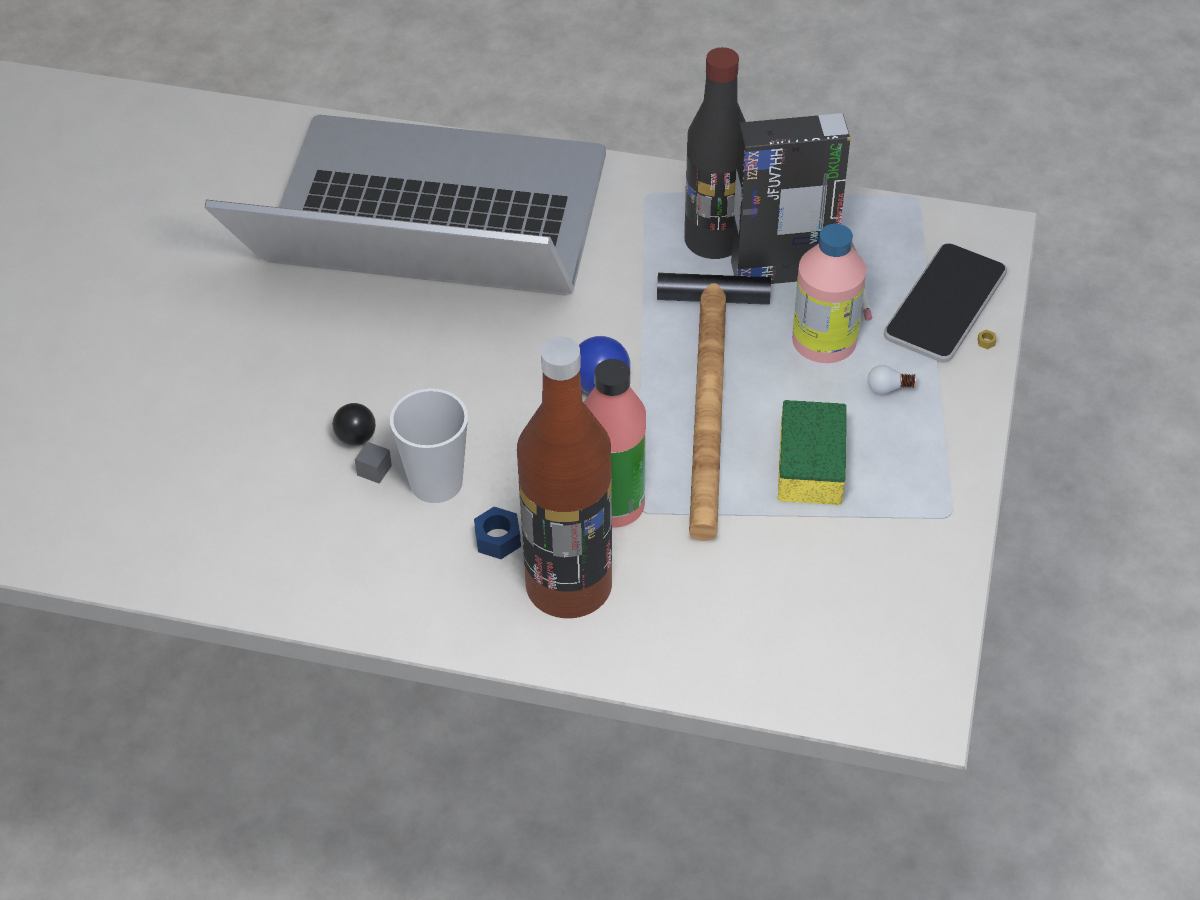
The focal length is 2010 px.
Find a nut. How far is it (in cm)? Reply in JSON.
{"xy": [497, 522], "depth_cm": 179.1}
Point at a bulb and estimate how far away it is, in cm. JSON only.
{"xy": [888, 379], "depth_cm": 187.4}
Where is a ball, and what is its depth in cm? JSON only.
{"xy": [353, 424], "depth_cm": 183.2}
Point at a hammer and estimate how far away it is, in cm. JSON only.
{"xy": [709, 378], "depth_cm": 187.4}
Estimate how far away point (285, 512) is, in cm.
181.2
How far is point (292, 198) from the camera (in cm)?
205.5
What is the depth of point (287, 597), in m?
1.753
